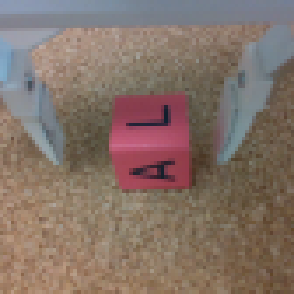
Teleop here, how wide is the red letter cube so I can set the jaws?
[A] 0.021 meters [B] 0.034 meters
B
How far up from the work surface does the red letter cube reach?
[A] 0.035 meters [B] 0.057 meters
A
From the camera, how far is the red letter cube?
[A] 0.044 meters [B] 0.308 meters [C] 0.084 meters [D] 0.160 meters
D
